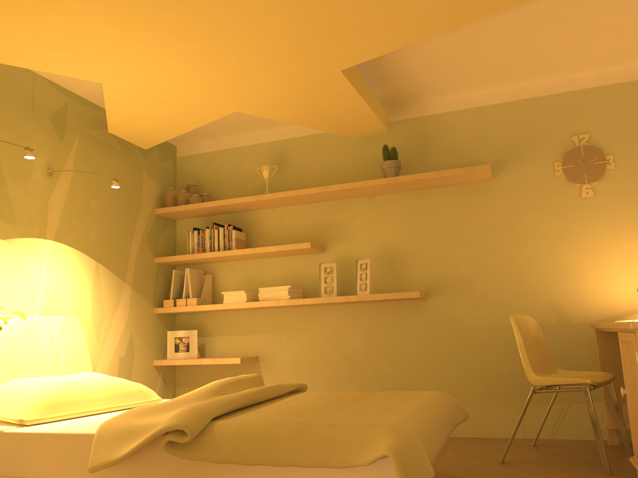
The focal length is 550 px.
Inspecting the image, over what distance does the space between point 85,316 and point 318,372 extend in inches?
66.1

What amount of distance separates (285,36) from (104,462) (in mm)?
2008

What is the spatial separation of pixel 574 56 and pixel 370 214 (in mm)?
1703

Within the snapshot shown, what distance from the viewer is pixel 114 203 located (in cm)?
402

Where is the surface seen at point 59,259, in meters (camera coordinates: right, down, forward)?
(-1.63, 0.13, 3.48)

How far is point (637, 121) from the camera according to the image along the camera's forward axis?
11.9 ft

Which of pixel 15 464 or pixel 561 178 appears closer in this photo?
pixel 15 464

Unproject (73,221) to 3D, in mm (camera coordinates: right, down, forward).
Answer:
(-1610, -112, 3619)

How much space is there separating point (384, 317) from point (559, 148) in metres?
1.68

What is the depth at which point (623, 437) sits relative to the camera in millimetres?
3052

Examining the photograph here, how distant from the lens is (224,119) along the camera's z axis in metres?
4.30

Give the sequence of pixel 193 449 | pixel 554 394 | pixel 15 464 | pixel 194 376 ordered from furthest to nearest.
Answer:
pixel 194 376
pixel 554 394
pixel 15 464
pixel 193 449

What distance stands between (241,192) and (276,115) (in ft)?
3.56

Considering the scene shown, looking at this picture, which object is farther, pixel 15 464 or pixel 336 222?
pixel 336 222

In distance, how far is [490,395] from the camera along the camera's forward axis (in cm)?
369

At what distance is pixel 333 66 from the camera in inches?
118

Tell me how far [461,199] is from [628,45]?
1384mm

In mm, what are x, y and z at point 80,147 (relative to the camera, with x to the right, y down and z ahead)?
(-1619, -623, 3743)

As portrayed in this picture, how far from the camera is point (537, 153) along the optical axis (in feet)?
12.5

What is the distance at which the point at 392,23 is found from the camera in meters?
2.61

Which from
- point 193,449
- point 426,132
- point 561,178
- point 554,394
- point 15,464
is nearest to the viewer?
point 193,449

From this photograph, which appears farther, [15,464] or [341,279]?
[341,279]

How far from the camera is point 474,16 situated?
2.58m
